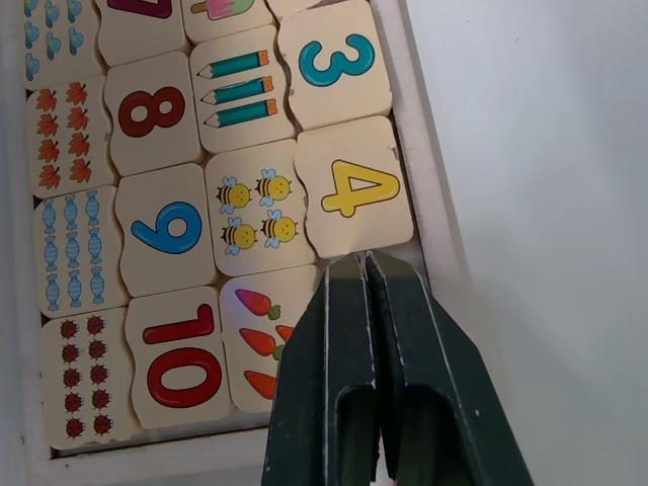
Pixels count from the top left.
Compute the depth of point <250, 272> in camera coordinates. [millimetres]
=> Approximately 107 millimetres.
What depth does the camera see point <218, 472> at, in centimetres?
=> Its depth is about 10.5 centimetres.
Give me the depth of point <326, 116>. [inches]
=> Looks like 4.3 inches.
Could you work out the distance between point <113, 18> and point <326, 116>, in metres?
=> I get 0.078 metres.
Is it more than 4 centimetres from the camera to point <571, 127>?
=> Yes
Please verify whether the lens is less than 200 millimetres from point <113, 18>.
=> Yes
